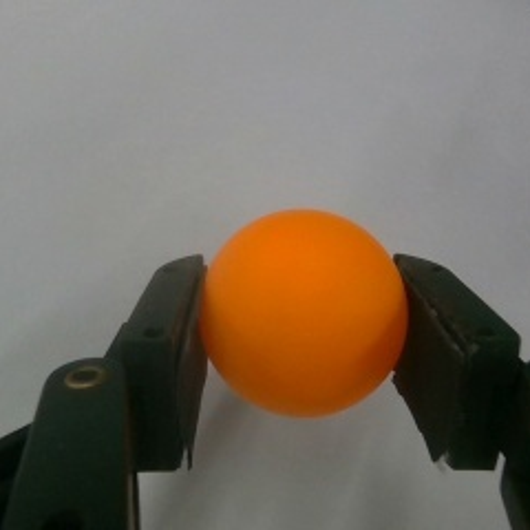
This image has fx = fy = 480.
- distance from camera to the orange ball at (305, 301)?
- I'd say 6.9 cm.
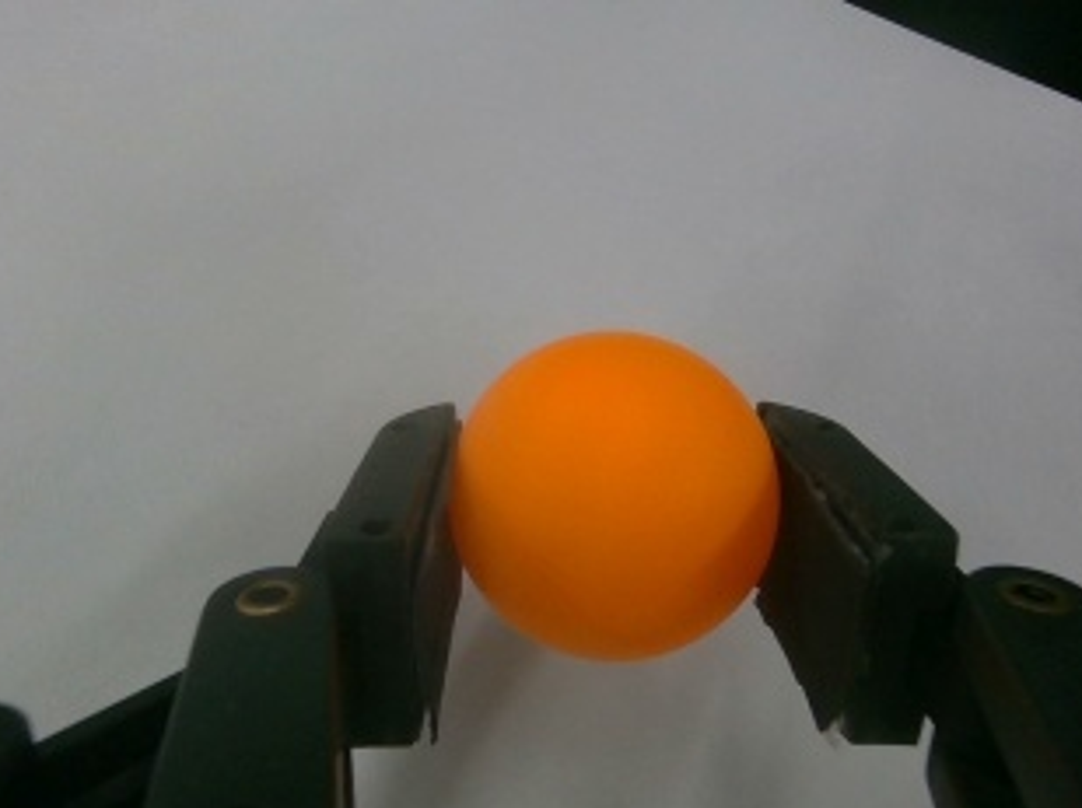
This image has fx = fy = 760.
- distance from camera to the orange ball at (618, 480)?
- I'd say 7.0 cm.
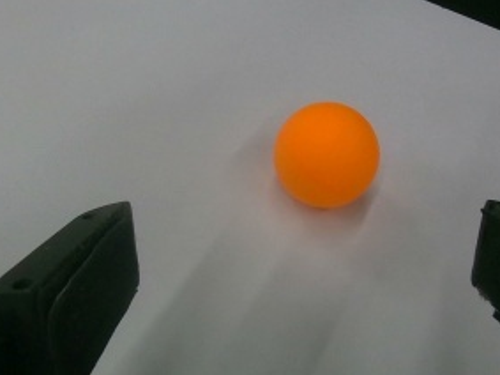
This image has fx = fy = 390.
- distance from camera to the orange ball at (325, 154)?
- I'd say 13.2 cm.
